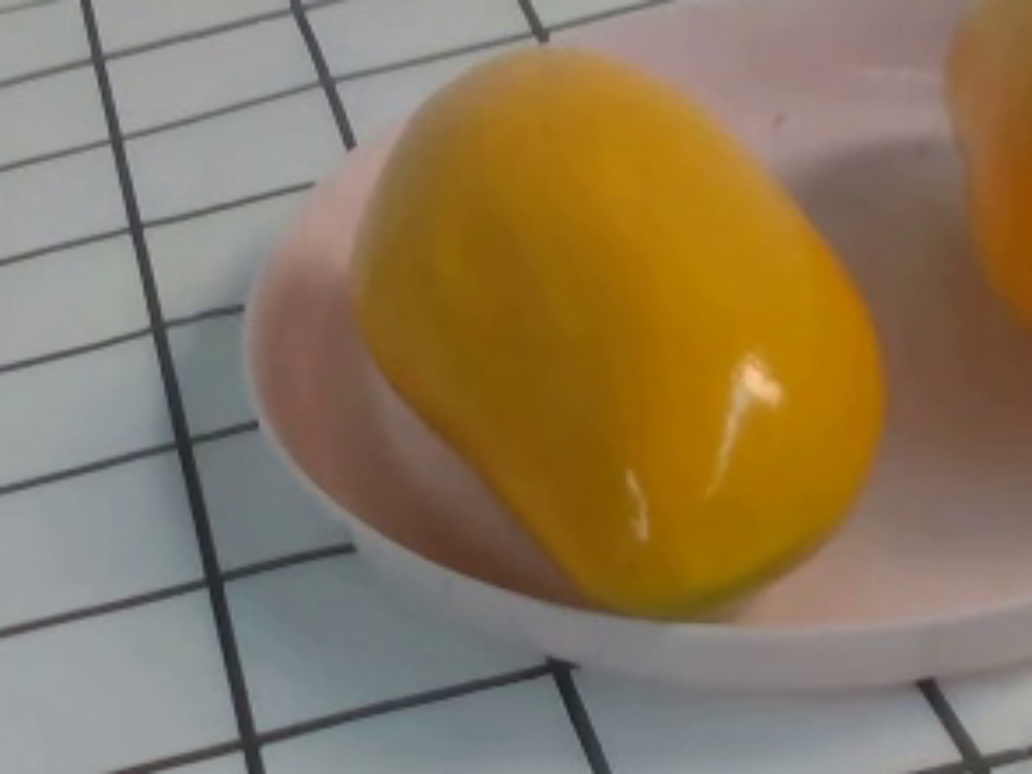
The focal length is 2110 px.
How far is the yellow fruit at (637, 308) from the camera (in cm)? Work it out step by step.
Real span ~ 6.1 cm
Edge pixels: (468, 465), (776, 179)
Span in pixels = sqrt((776 - 468)**2 + (465 - 179)**2) = 420 px
Distance from the camera = focal length * real span / span in pixels = 2110 * 6.1 / 420 = 30.6 cm
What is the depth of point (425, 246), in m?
0.313
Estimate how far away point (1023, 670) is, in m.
0.296
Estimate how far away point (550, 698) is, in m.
0.309
